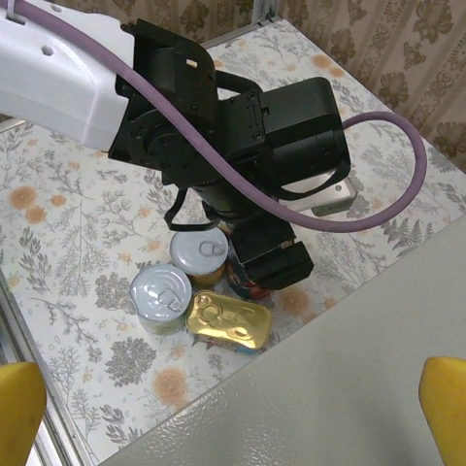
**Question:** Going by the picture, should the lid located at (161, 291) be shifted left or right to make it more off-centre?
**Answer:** Left.

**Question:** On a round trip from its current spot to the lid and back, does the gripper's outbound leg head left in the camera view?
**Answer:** Yes.

